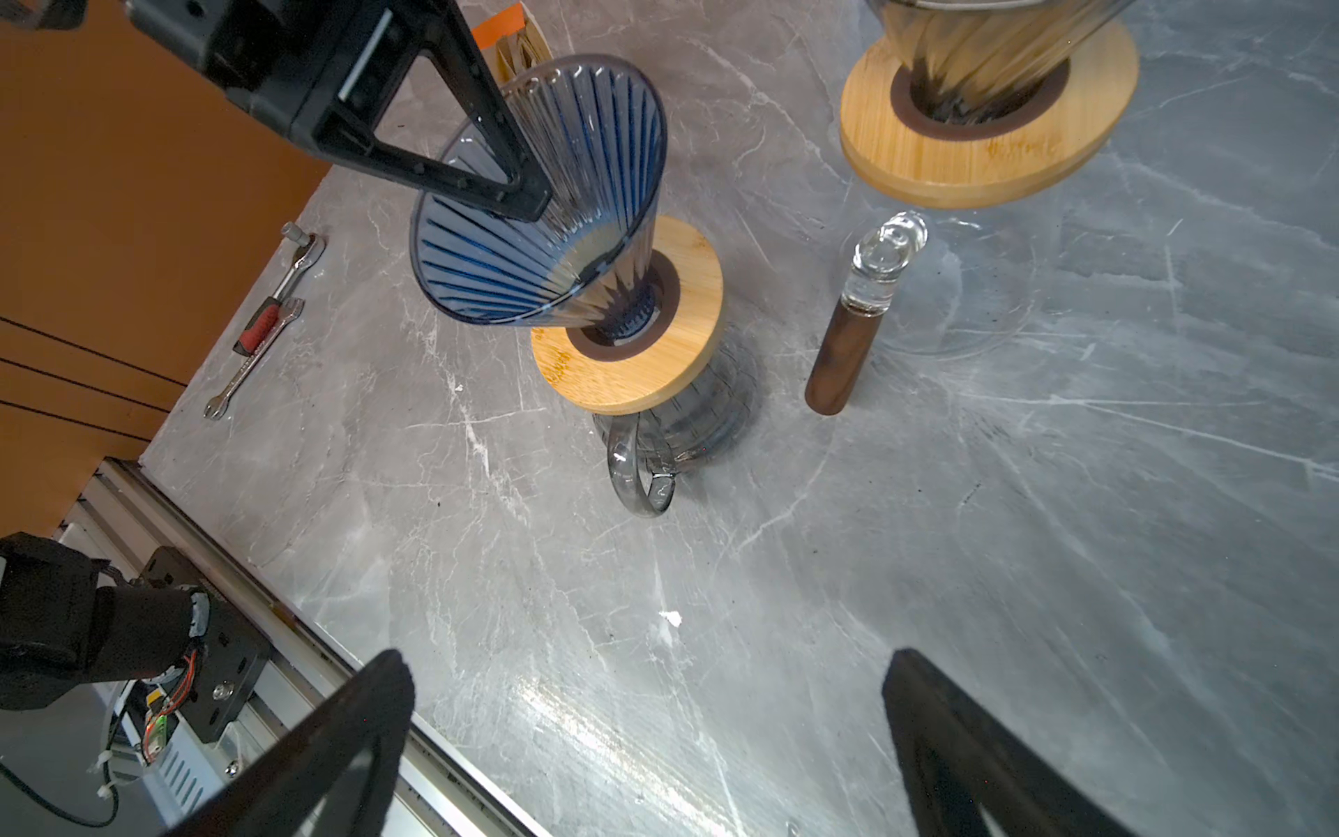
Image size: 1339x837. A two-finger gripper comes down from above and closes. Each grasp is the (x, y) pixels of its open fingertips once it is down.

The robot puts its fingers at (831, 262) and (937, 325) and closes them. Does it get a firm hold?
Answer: Yes

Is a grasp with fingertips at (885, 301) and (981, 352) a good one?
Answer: No

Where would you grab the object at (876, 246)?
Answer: [[826, 287], [908, 335]]

